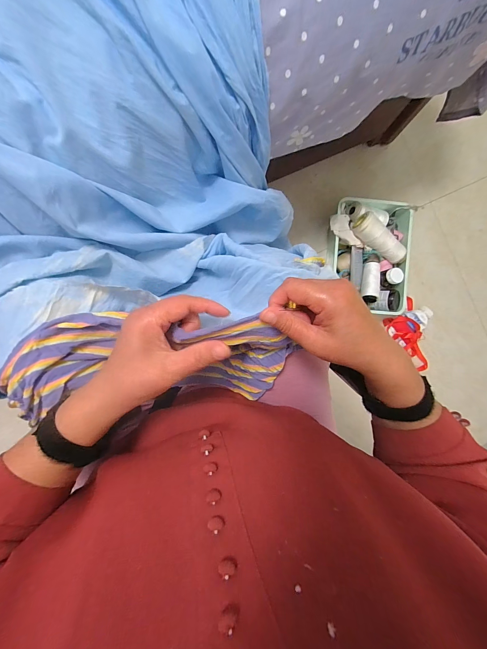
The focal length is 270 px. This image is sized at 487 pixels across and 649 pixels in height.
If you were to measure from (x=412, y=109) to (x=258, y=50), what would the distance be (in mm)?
641

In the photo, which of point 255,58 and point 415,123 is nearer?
point 255,58

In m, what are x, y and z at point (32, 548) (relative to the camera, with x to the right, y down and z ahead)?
(-0.168, 0.179, 0.215)

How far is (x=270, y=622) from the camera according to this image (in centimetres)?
14.9

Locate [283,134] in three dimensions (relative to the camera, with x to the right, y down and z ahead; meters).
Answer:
(0.064, -0.306, 0.436)

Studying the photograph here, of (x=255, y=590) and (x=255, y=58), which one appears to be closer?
(x=255, y=590)

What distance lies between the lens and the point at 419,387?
0.891 ft

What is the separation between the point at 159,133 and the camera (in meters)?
0.344

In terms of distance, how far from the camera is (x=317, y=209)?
0.849m

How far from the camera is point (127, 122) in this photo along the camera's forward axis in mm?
327

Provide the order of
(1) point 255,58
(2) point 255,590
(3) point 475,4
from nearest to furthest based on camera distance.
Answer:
(2) point 255,590
(1) point 255,58
(3) point 475,4

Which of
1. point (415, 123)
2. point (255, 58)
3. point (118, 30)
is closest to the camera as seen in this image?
point (118, 30)

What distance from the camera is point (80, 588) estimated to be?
0.166 meters

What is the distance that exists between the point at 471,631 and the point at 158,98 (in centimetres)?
52.0

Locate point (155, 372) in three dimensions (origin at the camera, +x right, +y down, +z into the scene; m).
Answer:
(-0.077, 0.042, 0.237)

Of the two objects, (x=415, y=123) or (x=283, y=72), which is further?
(x=415, y=123)

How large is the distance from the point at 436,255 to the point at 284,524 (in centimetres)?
94.3

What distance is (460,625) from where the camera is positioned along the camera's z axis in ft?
0.473

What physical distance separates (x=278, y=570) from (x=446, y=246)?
100.5 centimetres

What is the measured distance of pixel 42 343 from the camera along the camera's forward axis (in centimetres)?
31.1

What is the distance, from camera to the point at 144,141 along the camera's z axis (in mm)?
348

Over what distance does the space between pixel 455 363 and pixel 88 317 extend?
3.423 feet

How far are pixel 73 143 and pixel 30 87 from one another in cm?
6.4
